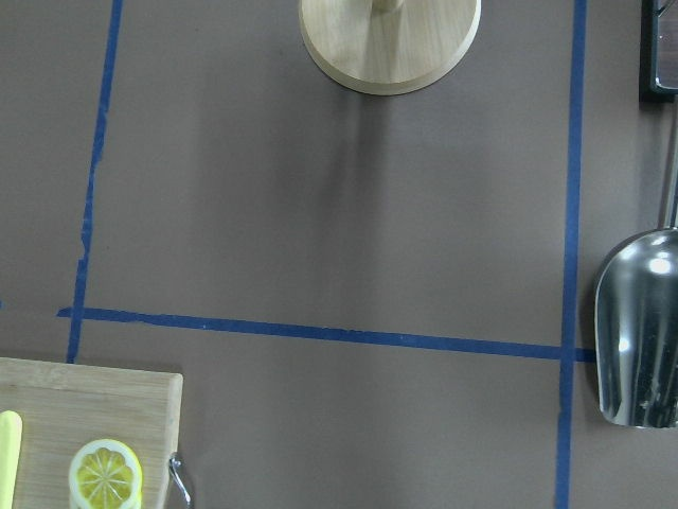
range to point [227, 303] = 40.7 cm
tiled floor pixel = not visible
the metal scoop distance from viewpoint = 34.7 cm
